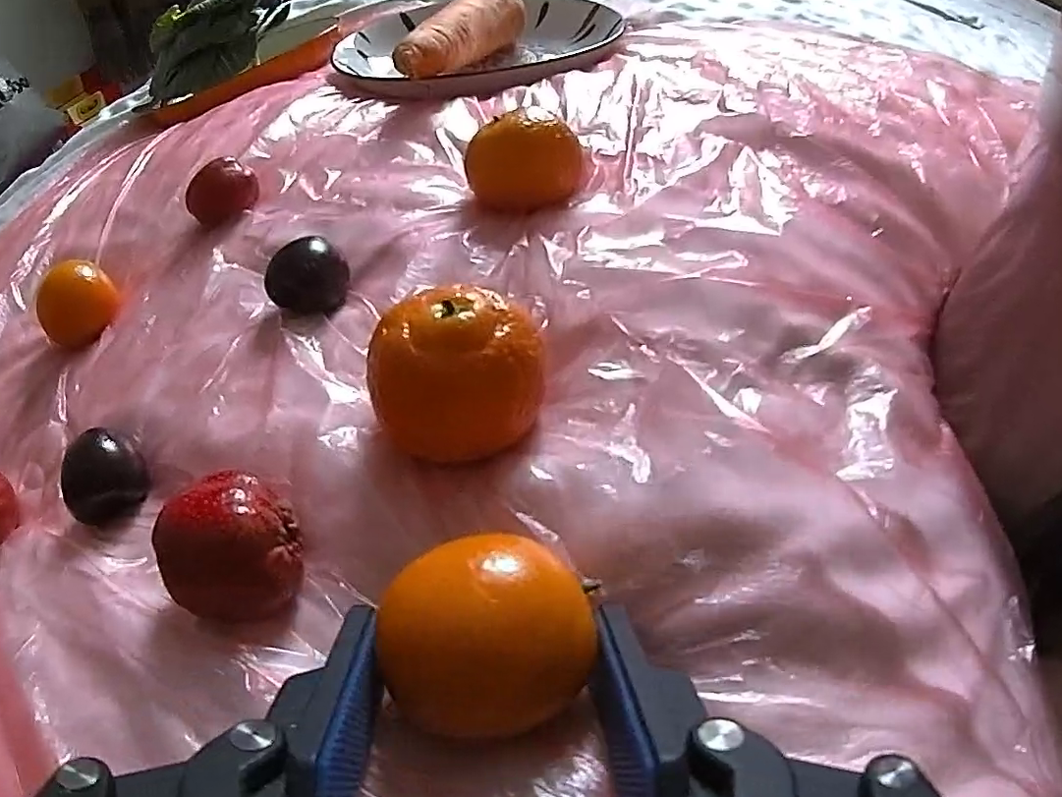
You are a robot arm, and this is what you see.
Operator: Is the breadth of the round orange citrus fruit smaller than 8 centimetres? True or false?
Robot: True.
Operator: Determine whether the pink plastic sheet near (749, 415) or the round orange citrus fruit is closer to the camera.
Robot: The round orange citrus fruit.
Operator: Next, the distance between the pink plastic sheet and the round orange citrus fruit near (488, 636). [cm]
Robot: 8.5 centimetres.
